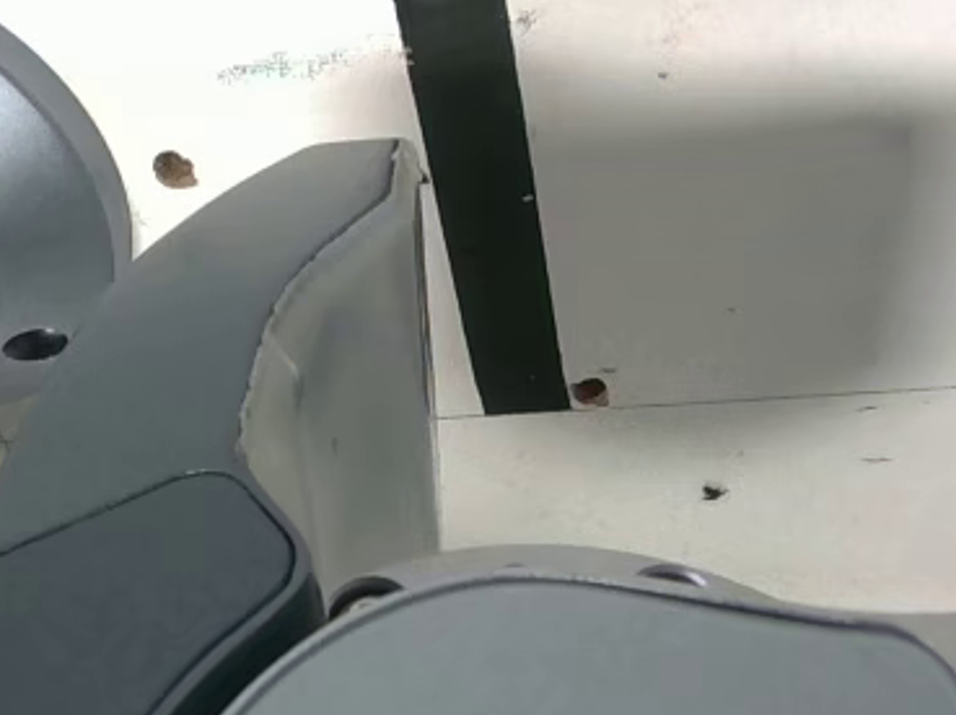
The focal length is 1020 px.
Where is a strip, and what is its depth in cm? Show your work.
Position in the image: (449, 47)
Edges: (408, 63), (510, 46)
Apparent size = sqrt((510 - 408)**2 + (63 - 46)**2) = 103 px
Real size ~ 1.9 cm
Depth = focal length * real size / apparent size = 1020 * 1.9 / 103 = 18.8 cm
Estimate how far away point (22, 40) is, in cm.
19.4
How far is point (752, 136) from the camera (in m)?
0.189
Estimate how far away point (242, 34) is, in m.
0.189
